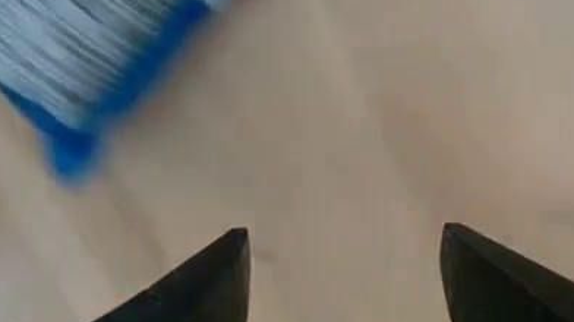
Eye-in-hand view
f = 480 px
Camera distance of the spot at pixel x=317, y=180?
Answer:
Approx. 18.2 cm.
In this picture, how far from the camera is the spot at pixel x=526, y=16?
Answer:
Approx. 16.7 cm.
Next, the distance between the spot at pixel x=526, y=16 and the spot at pixel x=158, y=158.
Answer:
Approx. 14.4 cm.
For my depth test, please say which of the spot at pixel x=31, y=239 and the spot at pixel x=98, y=90 is the farther object.
Answer:
The spot at pixel x=31, y=239.
please estimate depth for the spot at pixel x=158, y=158
Answer:
Approx. 18.3 cm.
Camera distance of the spot at pixel x=485, y=49?
Answer:
Approx. 17.0 cm.
Camera distance of the spot at pixel x=362, y=22?
Answer:
Approx. 17.0 cm.
